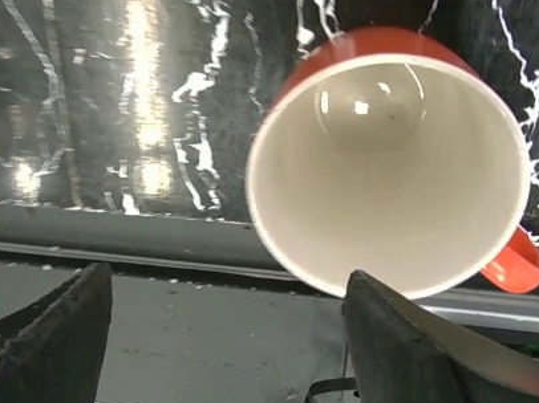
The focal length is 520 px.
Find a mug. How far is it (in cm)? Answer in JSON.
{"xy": [390, 166], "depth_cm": 23.5}
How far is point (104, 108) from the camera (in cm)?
27.6
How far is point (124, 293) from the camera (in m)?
0.331
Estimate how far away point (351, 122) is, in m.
0.250
